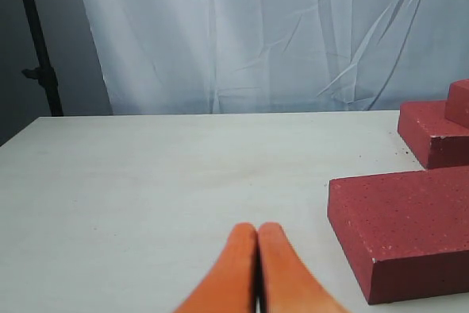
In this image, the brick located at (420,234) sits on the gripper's right.
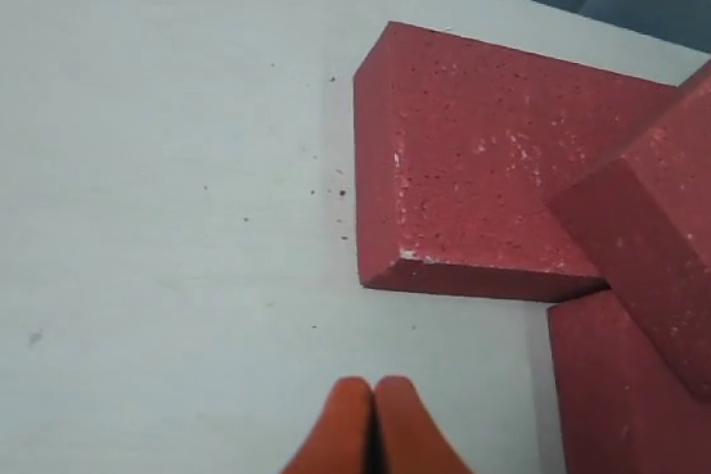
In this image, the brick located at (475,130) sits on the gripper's right.
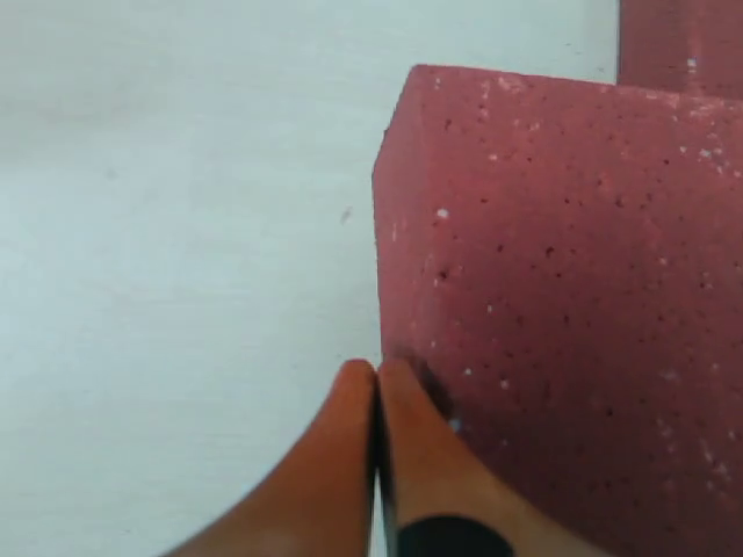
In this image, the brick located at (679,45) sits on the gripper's right.
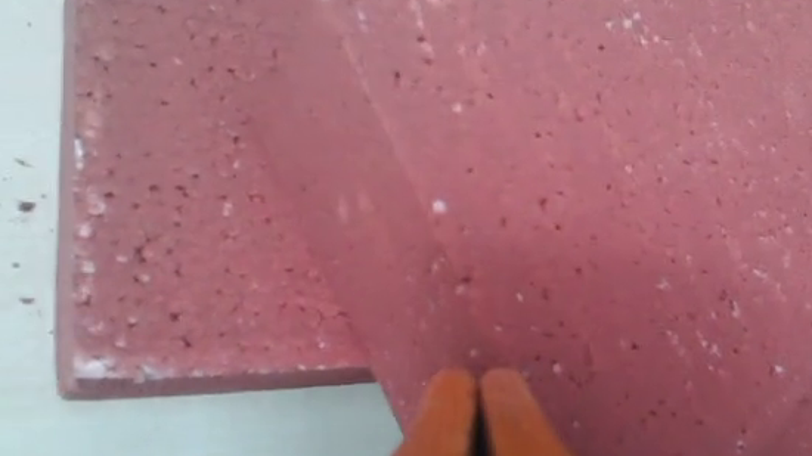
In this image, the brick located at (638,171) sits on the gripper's right.
